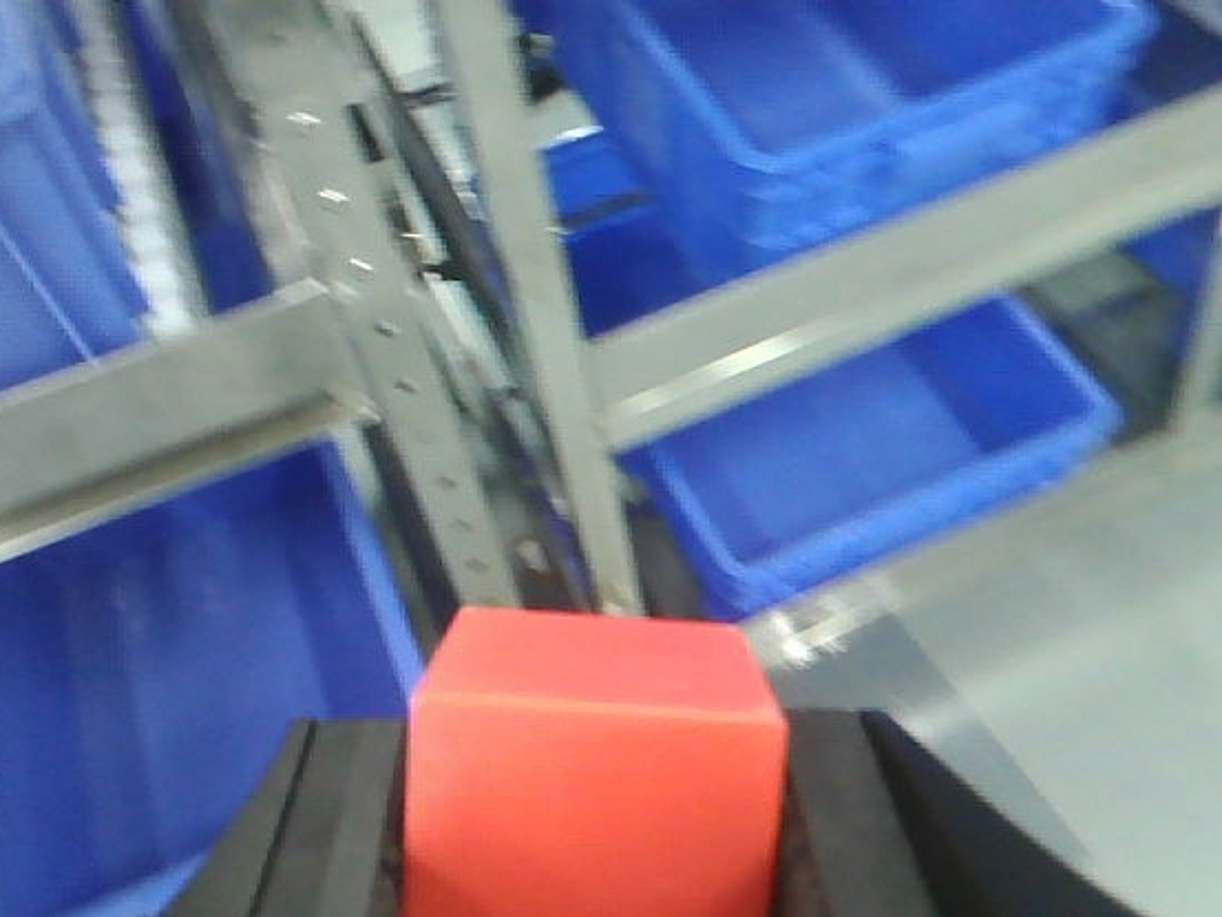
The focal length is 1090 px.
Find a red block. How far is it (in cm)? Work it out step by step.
Location: (593, 829)
Endpoints: (405, 820), (776, 844)
Size in the image = √((776 − 405)² + (844 − 820)²) = 372 px
Real size ≈ 3.3 cm
Depth = focal length × real size / size in the image = 1090 × 3.3 / 372 = 9.7 cm
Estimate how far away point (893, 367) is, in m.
1.211
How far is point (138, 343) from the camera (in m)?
0.579
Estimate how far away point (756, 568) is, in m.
1.002
